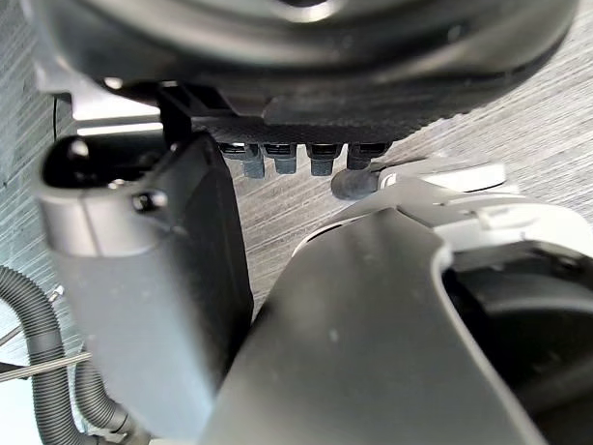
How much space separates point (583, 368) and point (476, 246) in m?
0.04

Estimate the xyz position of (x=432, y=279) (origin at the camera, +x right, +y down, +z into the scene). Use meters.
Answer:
(0.031, 0.013, 0.065)

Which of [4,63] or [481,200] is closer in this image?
[481,200]

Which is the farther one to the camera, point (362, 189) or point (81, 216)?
point (362, 189)

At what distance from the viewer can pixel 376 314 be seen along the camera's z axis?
6.1 centimetres

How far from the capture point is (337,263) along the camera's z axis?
3.21 inches

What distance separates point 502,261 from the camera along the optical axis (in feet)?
0.24

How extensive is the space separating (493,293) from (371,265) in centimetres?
2.7

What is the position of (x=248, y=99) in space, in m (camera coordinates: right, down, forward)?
(-0.009, -0.022, 0.053)

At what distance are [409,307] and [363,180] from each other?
53.2cm

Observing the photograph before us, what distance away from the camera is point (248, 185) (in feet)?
2.31

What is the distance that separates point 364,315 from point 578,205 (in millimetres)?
688

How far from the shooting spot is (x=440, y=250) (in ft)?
0.24

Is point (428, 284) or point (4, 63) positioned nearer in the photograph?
point (428, 284)

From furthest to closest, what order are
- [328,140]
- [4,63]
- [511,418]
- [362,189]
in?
[4,63] > [362,189] > [328,140] > [511,418]

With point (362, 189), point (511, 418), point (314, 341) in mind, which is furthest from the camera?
point (362, 189)

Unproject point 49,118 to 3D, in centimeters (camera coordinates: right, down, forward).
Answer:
(-66.7, -28.0, 79.4)

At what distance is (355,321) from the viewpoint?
6.1 centimetres

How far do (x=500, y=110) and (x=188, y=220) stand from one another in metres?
0.64

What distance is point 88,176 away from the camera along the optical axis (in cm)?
5.5

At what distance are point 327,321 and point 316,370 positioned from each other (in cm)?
1.1

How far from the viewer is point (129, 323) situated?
51mm

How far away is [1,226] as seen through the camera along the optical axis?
894 mm
